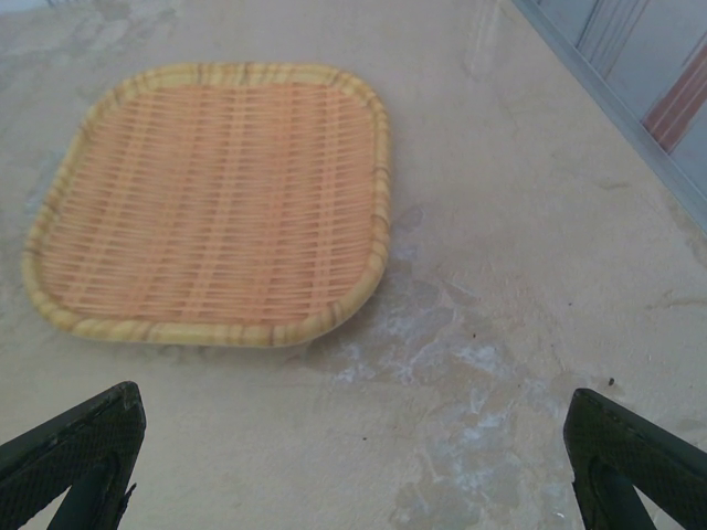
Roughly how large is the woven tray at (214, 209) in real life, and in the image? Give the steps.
Real size ≈ 19.6 cm
Edge pixels: (46, 199), (388, 208)
Size in the image = √((388 − 46)² + (208 − 199)²) = 342 px
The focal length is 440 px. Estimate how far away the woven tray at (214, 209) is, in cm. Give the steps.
Distance from the camera = focal length × real size ÷ size in the image = 440 × 19.6 ÷ 342 = 25.2 cm
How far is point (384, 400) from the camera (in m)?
0.212
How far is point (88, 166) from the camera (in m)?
0.266
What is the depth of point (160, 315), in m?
0.217
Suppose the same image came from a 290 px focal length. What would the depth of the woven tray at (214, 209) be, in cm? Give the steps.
Distance from the camera = focal length × real size ÷ size in the image = 290 × 19.6 ÷ 342 = 16.6 cm
